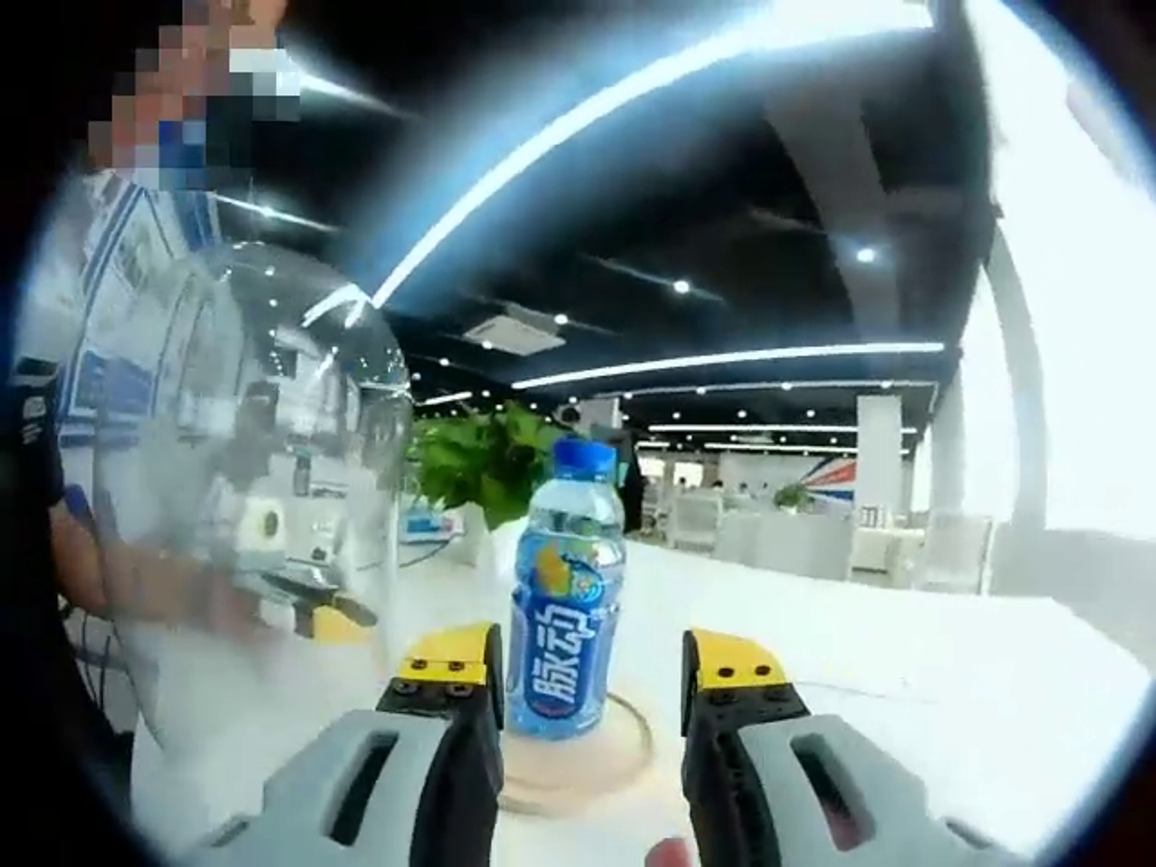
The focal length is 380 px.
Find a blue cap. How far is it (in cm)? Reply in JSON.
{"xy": [587, 459], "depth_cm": 22.7}
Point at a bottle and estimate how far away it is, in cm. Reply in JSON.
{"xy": [571, 550], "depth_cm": 20.9}
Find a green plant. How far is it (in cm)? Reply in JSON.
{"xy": [488, 459], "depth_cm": 61.4}
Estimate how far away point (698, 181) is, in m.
2.007
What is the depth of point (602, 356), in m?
4.577
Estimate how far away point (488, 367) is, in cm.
520.0
